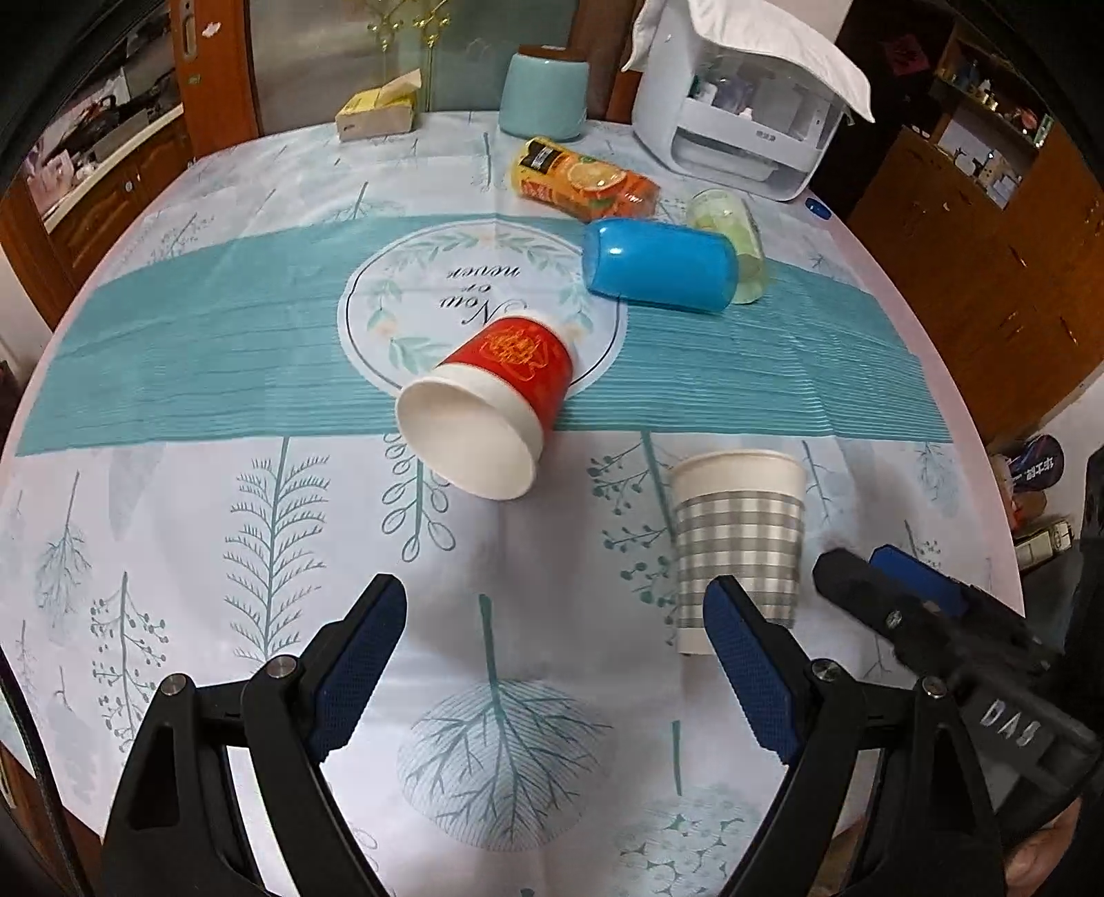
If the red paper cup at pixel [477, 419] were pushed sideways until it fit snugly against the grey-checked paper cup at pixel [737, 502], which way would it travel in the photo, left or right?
right
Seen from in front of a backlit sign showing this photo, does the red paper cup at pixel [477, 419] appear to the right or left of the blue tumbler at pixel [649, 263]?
left
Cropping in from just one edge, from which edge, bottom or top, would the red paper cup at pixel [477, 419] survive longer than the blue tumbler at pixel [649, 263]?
top
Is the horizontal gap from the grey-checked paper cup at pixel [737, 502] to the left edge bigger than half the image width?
yes
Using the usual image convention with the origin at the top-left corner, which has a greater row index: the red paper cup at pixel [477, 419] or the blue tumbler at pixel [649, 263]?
the red paper cup
